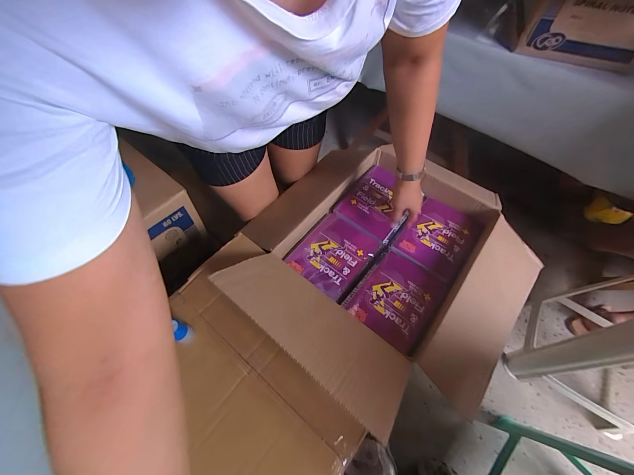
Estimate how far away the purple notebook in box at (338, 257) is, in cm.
67.1
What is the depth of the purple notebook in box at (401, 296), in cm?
60.5
